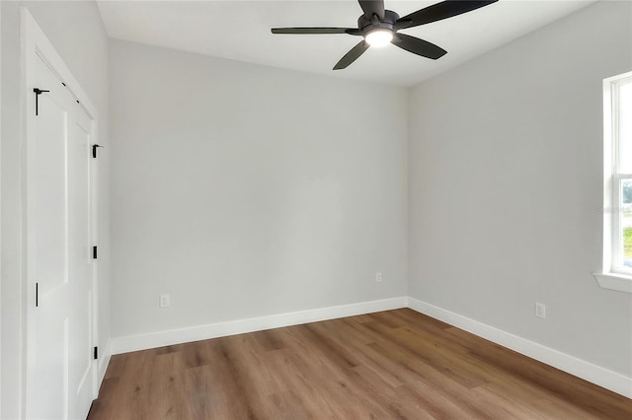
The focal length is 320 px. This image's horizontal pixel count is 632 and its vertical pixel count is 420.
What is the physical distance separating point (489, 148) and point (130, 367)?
3.82 meters

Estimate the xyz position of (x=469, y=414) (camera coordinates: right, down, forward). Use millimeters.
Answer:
(985, 1314, 2061)

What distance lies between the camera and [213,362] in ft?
9.02

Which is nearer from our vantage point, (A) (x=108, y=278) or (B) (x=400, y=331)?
(A) (x=108, y=278)

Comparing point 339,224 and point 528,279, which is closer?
point 528,279

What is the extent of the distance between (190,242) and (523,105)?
336 cm

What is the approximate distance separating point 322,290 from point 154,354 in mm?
1807

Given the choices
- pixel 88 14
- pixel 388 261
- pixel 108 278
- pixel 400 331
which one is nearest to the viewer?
pixel 88 14

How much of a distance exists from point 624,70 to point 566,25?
0.62 metres

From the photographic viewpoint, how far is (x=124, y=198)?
293cm

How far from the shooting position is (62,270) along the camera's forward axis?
1.58 m

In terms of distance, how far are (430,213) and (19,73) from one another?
12.4 feet

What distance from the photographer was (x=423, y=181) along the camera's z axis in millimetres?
4059

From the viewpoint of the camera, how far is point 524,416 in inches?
80.2

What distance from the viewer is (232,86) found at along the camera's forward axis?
3.34 metres

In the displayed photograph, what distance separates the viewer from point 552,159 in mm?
2680

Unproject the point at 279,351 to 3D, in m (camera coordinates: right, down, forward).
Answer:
(-0.33, 1.30, 2.95)

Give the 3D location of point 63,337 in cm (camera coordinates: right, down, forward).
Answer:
(-123, 63, 157)

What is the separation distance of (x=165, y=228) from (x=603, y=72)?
12.5 ft

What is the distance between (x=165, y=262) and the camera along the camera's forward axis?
3.08 meters

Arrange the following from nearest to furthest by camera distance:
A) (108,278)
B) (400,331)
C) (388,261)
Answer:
(108,278) → (400,331) → (388,261)

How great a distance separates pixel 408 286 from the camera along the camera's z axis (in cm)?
428

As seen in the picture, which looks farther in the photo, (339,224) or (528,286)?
(339,224)
